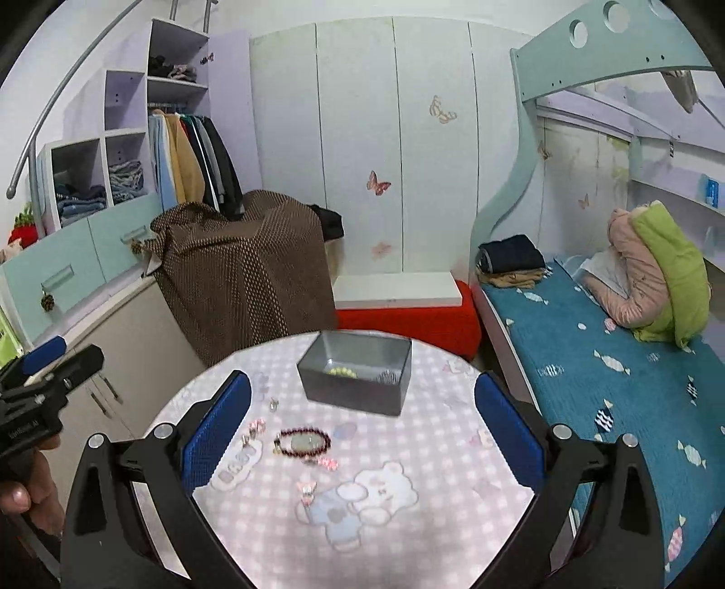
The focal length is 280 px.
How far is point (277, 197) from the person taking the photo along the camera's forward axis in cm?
114.8

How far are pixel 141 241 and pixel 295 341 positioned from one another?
0.783 meters

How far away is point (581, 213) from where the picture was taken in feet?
3.978

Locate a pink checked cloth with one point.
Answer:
(421, 544)

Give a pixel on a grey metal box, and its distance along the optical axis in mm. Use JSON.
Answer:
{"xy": [358, 378], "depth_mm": 336}

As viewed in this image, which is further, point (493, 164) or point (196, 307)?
point (493, 164)

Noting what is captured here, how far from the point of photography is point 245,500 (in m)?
0.242

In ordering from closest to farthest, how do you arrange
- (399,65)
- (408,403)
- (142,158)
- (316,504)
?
1. (316,504)
2. (408,403)
3. (142,158)
4. (399,65)

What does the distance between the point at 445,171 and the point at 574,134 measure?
83.5 centimetres

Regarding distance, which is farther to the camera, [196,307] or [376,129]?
[376,129]

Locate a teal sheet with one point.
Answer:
(612, 384)

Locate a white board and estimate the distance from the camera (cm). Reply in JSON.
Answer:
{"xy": [403, 303], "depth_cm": 128.7}

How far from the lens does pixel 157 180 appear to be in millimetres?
835

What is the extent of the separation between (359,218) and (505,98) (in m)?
1.036

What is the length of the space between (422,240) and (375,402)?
4.005ft

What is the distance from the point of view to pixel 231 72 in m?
1.006

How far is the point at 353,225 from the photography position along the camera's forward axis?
1.454 m

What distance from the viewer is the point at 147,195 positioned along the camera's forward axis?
80.1 cm

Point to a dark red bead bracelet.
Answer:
(303,442)

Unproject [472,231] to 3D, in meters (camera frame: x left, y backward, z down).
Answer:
(-0.589, -1.385, -0.340)

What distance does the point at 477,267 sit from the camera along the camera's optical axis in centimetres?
134.5

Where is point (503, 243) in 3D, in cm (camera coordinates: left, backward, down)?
(-70.1, -124.9, -25.6)
